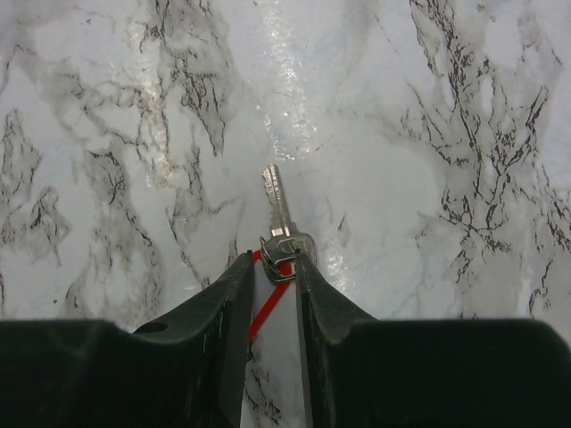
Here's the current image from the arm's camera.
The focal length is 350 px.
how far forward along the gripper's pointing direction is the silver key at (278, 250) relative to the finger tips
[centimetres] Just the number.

0.8

